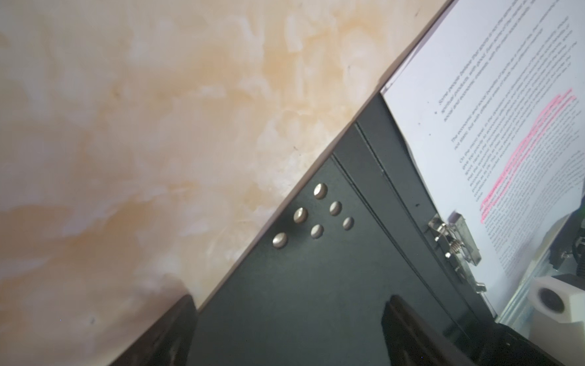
Q: For this image, determine the depth of the metal spine clip seen at (x=456, y=237). A rough figure will do.
A: 17 cm
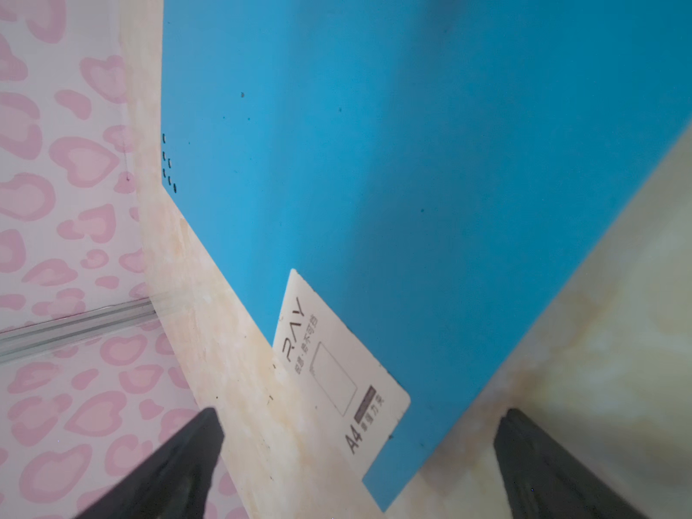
Q: For this image, determine the depth of the spot at (x=382, y=39). A rough figure will do.
A: 9 cm
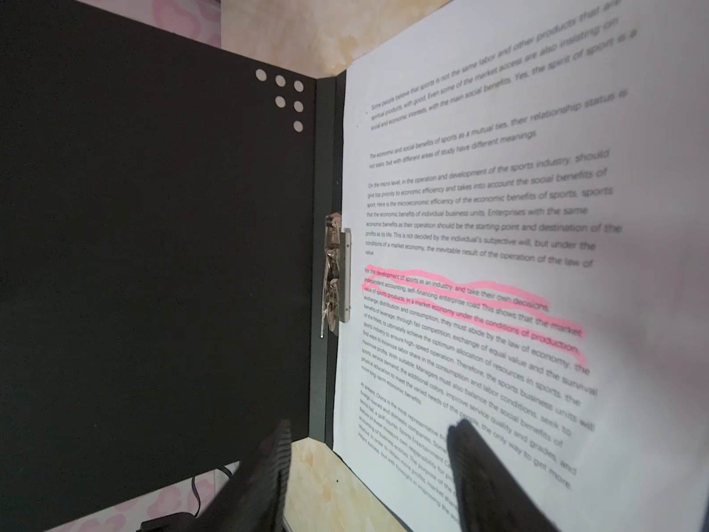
Q: For this image, determine the depth of the spot at (x=563, y=311). A rough figure will do.
A: 12 cm
